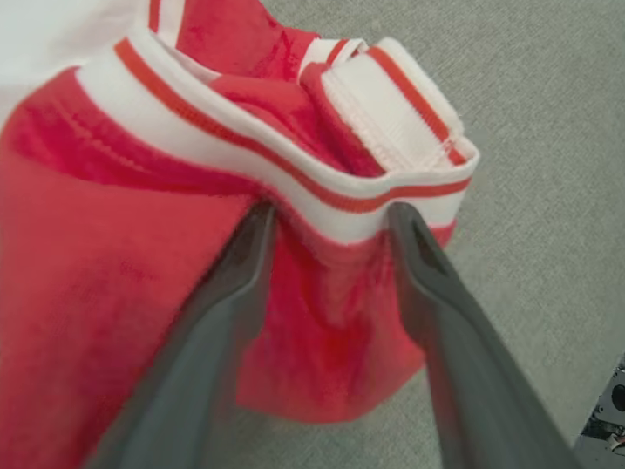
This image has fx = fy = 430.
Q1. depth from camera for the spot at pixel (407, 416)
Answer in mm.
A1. Around 155 millimeters

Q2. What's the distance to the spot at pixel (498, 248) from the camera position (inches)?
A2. Around 6.8 inches

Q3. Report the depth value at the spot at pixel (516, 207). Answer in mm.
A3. Around 180 millimeters

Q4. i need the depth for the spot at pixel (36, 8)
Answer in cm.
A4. Around 13.7 centimeters

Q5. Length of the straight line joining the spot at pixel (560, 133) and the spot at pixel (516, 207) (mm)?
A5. Around 53 millimeters

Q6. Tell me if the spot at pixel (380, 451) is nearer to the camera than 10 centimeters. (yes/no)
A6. No

